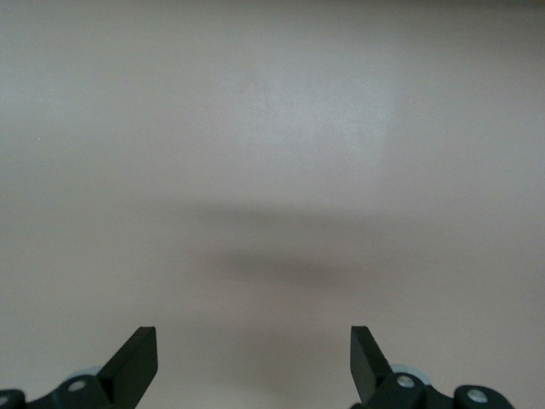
Does the spot at pixel [323, 298] or the spot at pixel [427, 70] sit farther from the camera?

The spot at pixel [323, 298].

For the log: distance between the spot at pixel [81, 103] and the spot at pixel [488, 296]? Give it in millimeters.

702 mm.

Give the depth of the spot at pixel [488, 296] relative to the camera. Give it in millimeters.

516 mm.

What's the camera's distance to the spot at pixel [413, 297]? Give it in millimeters.

525 mm.

